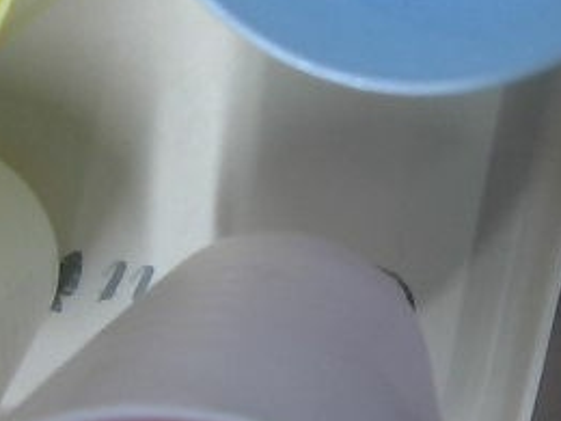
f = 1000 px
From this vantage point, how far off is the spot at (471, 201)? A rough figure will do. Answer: About 22 cm from the camera.
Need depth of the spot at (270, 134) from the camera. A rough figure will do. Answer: 22 cm from the camera.
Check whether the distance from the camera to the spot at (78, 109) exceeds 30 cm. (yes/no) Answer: No
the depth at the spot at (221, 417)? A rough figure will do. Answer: That's 12 cm.
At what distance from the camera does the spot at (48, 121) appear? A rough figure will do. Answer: The spot at (48, 121) sits about 23 cm away.
